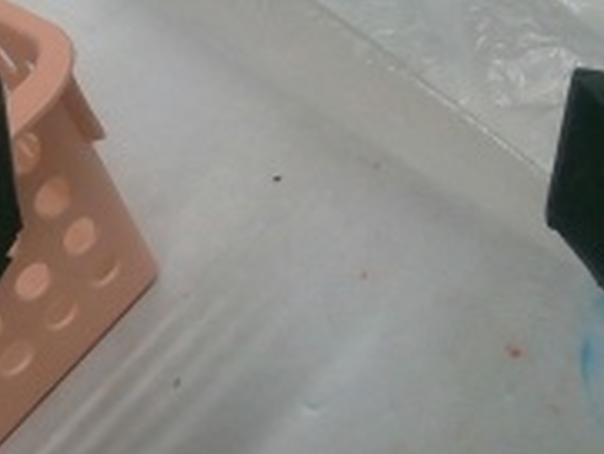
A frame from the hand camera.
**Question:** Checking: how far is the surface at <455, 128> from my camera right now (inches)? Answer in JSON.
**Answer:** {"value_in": 8.6}

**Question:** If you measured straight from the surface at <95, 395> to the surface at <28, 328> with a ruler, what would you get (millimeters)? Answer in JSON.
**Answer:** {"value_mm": 28}

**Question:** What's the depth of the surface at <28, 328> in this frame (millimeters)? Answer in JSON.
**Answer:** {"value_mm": 172}

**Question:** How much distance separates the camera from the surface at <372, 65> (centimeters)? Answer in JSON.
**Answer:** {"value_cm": 24.2}

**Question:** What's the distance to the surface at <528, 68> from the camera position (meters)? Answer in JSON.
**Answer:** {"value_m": 0.227}

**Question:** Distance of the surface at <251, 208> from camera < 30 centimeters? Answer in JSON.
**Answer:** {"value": true}

